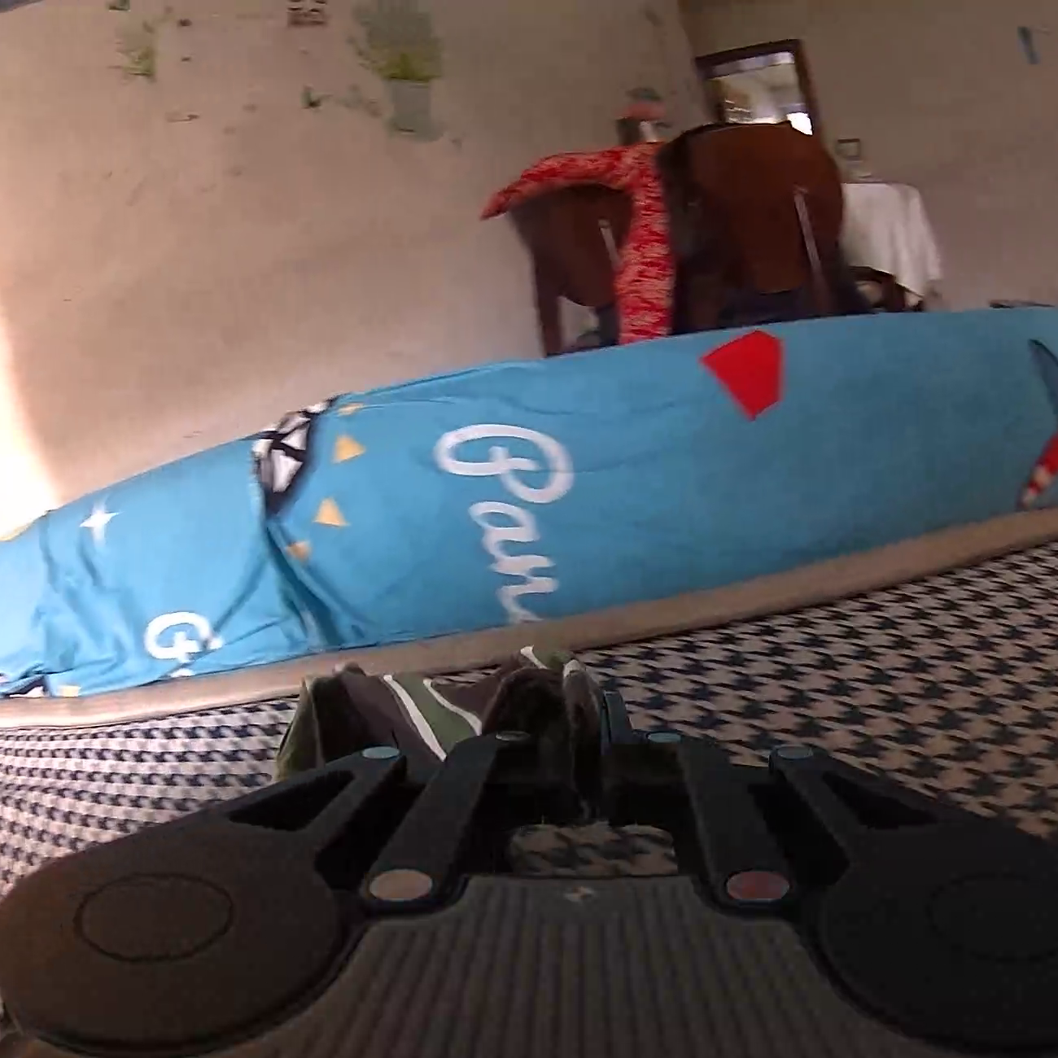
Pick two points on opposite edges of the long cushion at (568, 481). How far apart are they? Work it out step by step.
Real size ≈ 17.0 cm
Edge pixels: (547, 360), (591, 612)
Size in the image = √((591 - 547)² + (612 - 360)²) = 256 px
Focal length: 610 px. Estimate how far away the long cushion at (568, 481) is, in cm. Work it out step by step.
Distance from the camera = focal length · real size / size in the image = 610 · 17.0 / 256 = 40.5 cm
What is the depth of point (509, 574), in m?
0.400
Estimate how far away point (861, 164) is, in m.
2.642
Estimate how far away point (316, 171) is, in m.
0.963
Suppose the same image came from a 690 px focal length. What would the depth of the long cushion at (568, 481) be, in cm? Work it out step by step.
Distance from the camera = focal length · real size / size in the image = 690 · 17.0 / 256 = 45.8 cm
